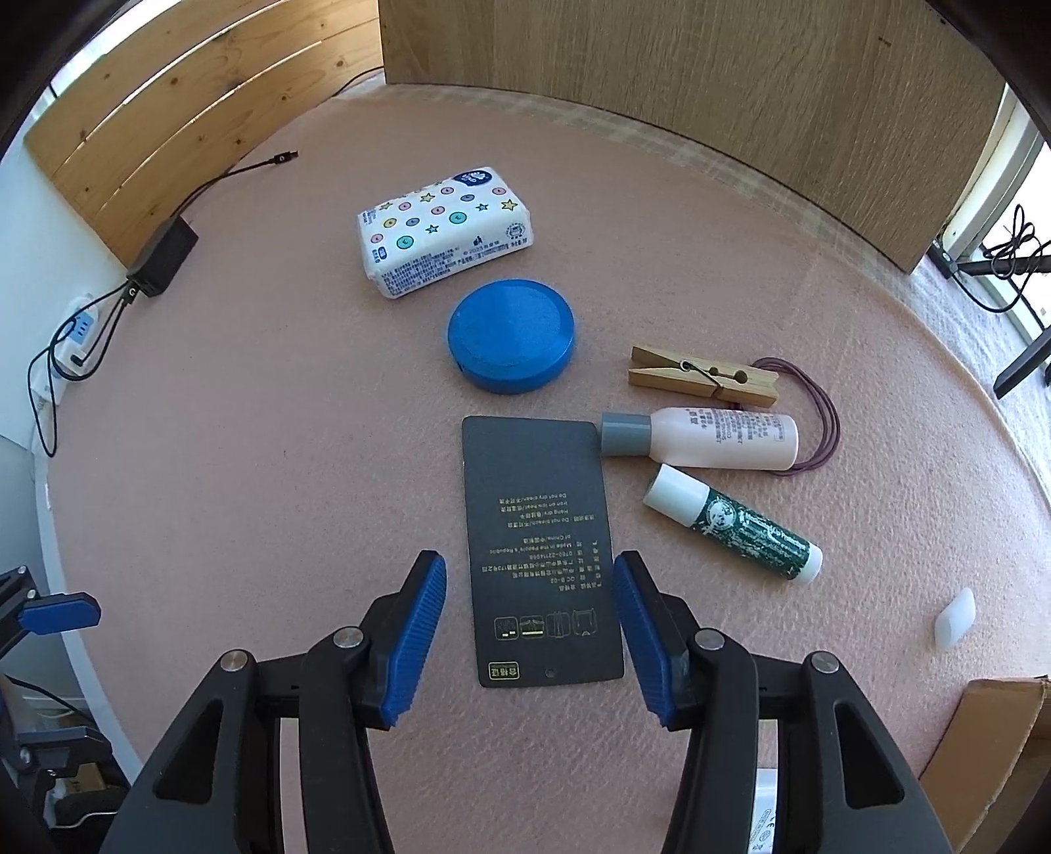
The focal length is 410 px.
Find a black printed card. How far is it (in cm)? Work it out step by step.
Pixel: (538, 526)
Edge pixels: (470, 554), (609, 543)
Apparent span = sqrt((609 - 470)^2 + (554 - 543)^2) = 139 px
Actual span: about 4.8 cm
Depth = focal length * actual span / apparent span = 410 * 4.8 / 139 = 14.2 cm
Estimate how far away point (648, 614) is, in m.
0.09
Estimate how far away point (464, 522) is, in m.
0.14
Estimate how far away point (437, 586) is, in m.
0.11
